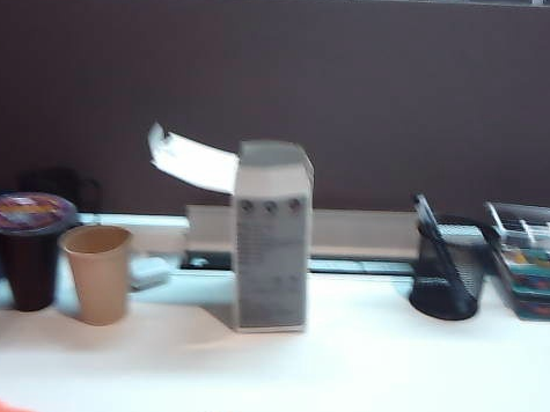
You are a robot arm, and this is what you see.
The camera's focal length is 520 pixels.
Tell me: the paper cup @ [96, 273] or the spot at [469, 111], which is nearer the camera?
(A) the paper cup @ [96, 273] (B) the spot at [469, 111]
Answer:
A
how far between the paper cup @ [96, 273] and the spot at [319, 181]
(A) 21.9 centimeters (B) 36.2 centimeters
Answer:
B
Find the depth of the spot at [512, 105].
(A) 43.0 centimeters (B) 74.4 centimeters (C) 24.9 centimeters (D) 14.4 centimeters
Answer:
B
Give me the direct distance from the spot at [469, 111] to the spot at [369, 359].
(A) 25.3 centimeters (B) 16.1 centimeters (C) 39.7 centimeters
Answer:
C
Tell me the distance from the viewpoint to the spot at [369, 359].
(A) 113.4 centimeters (B) 53.8 centimeters (C) 12.1 centimeters (D) 25.5 centimeters
Answer:
B
